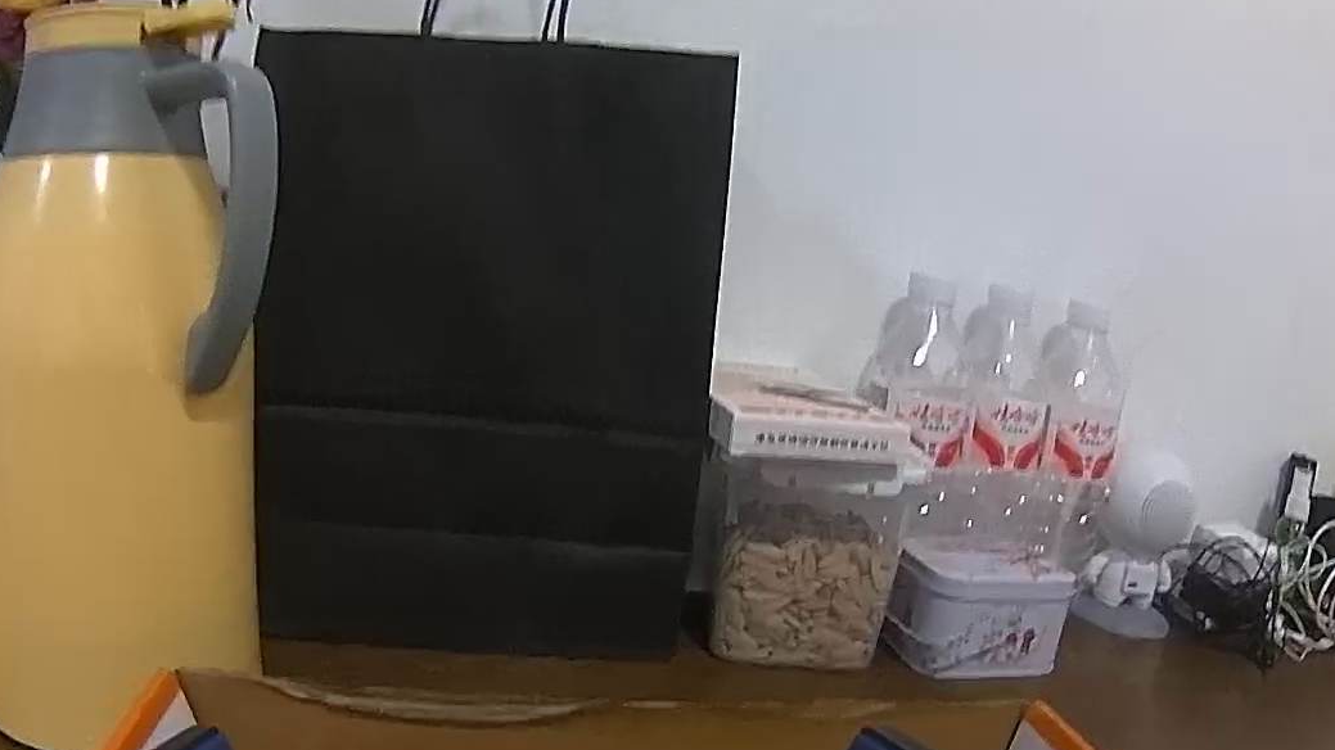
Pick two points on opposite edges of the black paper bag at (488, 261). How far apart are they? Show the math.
Physical size ≈ 32.5 cm
Edges: (472, 649), (498, 42)
Size in the image = sqrt((498 - 472)^2 + (649 - 42)^2) = 608 px
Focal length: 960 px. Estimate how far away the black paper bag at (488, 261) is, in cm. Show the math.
Depth = focal length * physical size / size in the image = 960 * 32.5 / 608 = 51.3 cm
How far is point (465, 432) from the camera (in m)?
0.496
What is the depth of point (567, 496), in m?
0.505
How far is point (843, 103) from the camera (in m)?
0.563
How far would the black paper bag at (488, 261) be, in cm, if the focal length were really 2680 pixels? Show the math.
Depth = focal length * physical size / size in the image = 2680 * 32.5 / 608 = 143.3 cm
